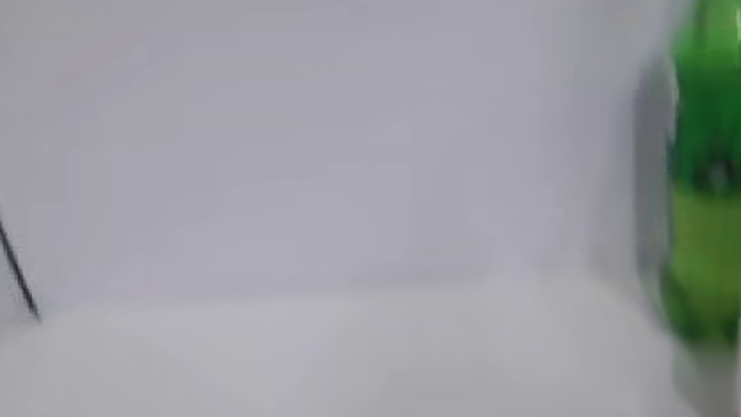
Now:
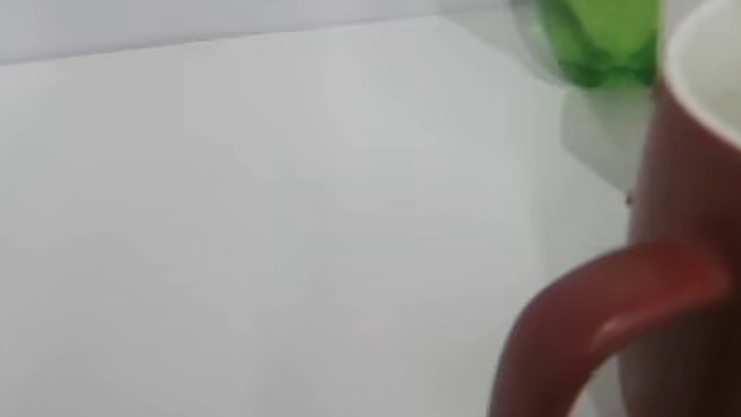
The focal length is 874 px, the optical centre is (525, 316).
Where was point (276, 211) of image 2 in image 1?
[490, 412]
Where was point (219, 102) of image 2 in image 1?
[446, 323]
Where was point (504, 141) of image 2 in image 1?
[633, 374]
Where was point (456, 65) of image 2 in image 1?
[600, 307]
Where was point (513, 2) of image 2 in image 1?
[639, 257]
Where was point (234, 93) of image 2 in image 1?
[454, 316]
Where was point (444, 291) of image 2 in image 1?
out of view
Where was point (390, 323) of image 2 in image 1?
out of view
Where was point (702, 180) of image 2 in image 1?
out of view
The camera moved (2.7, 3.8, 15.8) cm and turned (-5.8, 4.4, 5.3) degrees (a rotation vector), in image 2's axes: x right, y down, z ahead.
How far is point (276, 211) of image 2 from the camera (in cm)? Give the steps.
In image 1: (490, 412)
Lens distortion: small
Without the rotation = (490, 412) rotated by (5.8, -4.4, -5.3) degrees = (428, 329)
Shift in x = 428 - 276 = 152 px
Pixels from centre = 428 - 525 = -97 px
Depth = (focal length * move right - pixels from centre * move ahead) / shift = (874 * 2.7 - (-97) * 15.8) / 152 = (2359.8 - (-1532.6)) / 152 = 3892.4 / 152 = 25.6 cm
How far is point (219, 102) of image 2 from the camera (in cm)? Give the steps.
In image 1: (446, 323)
Lens distortion: small
Without the rotation = (446, 323) rotated by (5.8, -4.4, -5.3) degrees = (374, 245)
Shift in x = 374 - 219 = 155 px
Pixels from centre = 374 - 525 = -151 px
Depth = (focal length * move right - pixels from centre * move ahead) / shift = (874 * 2.7 - (-151) * 15.8) / 155 = (2359.8 - (-2385.8)) / 155 = 4745.6 / 155 = 30.6 cm
